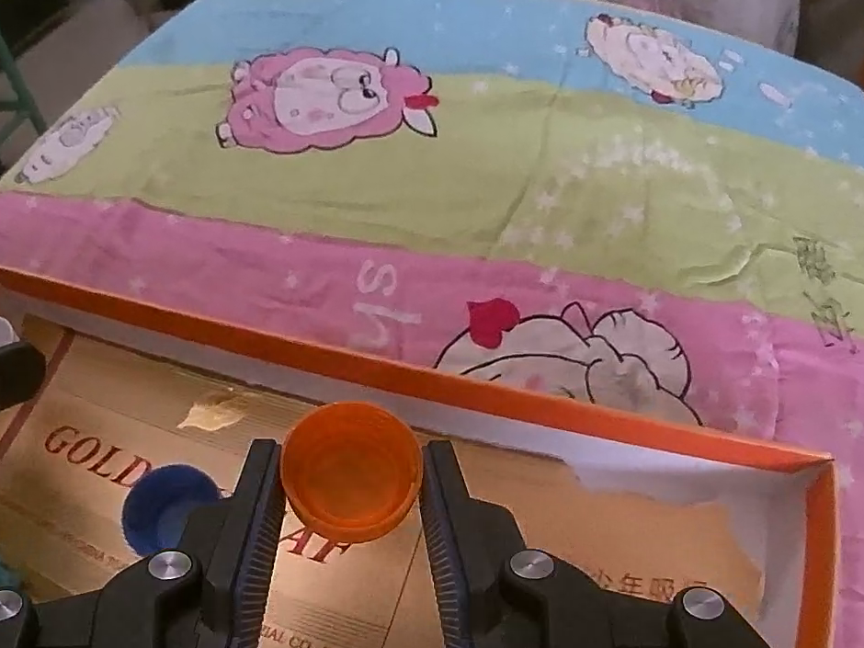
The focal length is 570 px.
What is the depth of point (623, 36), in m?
0.30
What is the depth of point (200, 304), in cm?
20.7
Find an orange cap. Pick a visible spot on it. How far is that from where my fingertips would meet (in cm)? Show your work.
Where the fingertips would meet: at (361, 465), depth ≈ 12.9 cm
Orange cap: at (348, 461), depth ≈ 11.5 cm
Forward = object depth - fingertip depth = 11.5 - 12.9 = -1.4 cm
Right of the fingertips ≈ -0.3 cm
Down from the fingertips ≈ -0.5 cm
Straight-line distance = sqrt(forward^2 + right^2 + down^2) = sqrt((-1.4)^2 + (-0.3)^2 + (-0.5)^2) = 1.5 cm
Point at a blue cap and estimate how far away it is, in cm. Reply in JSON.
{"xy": [154, 512], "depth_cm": 14.6}
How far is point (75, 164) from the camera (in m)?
0.28
